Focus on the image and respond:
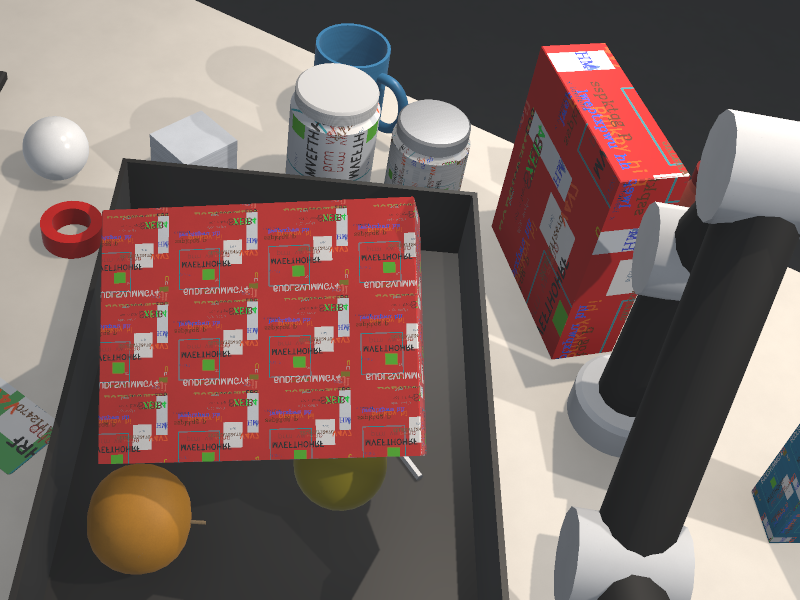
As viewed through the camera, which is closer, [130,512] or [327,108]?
[130,512]

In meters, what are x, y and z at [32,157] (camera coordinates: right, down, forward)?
(-0.320, -0.124, 0.922)

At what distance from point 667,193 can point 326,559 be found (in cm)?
35.8

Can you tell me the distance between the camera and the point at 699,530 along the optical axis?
31.57 inches

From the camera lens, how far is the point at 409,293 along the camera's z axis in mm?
666

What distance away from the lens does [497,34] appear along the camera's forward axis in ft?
8.31

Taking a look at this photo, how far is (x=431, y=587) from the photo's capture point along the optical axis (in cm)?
73.8

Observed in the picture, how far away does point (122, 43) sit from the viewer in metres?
1.10

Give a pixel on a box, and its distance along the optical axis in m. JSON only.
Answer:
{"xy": [581, 196], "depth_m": 0.806}

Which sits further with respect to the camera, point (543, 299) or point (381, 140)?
point (381, 140)

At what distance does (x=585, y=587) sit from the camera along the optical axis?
618mm

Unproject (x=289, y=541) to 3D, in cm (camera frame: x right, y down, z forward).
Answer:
(-7.8, 17.0, 74.7)

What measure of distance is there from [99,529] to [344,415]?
174 mm

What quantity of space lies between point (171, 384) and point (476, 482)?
9.54 inches

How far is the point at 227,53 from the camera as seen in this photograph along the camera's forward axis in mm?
1118

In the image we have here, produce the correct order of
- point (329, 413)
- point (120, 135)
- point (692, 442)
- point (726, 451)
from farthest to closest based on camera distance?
1. point (120, 135)
2. point (726, 451)
3. point (329, 413)
4. point (692, 442)

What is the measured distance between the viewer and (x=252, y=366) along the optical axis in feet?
2.19

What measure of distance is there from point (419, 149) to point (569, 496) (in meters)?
0.32
